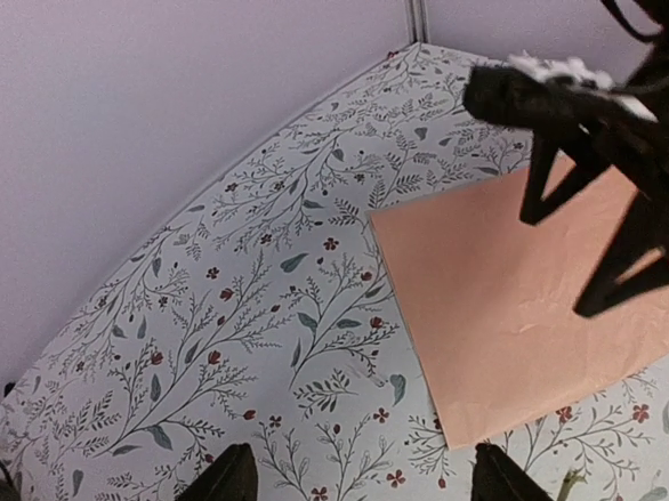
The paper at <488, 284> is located 289 millimeters from the end effector's fingertips.
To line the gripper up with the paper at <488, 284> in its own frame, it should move 117 millimeters to the right and 79 millimeters down.
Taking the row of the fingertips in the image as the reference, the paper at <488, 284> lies above it.
